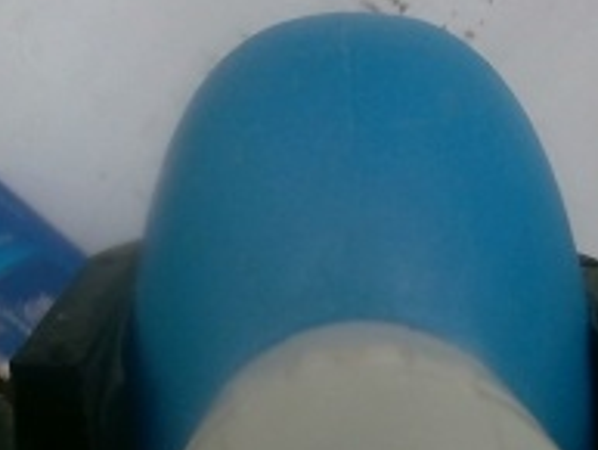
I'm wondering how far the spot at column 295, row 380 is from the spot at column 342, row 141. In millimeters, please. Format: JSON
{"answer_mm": 32}
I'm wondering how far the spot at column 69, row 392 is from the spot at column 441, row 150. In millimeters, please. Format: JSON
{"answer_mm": 51}
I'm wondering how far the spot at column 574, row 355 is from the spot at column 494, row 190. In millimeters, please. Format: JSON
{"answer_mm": 23}
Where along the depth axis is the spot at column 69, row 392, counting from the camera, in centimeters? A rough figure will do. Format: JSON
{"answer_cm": 7}
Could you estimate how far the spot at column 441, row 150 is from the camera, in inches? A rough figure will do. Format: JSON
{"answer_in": 3}
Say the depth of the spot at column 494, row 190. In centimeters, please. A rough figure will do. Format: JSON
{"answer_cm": 8}
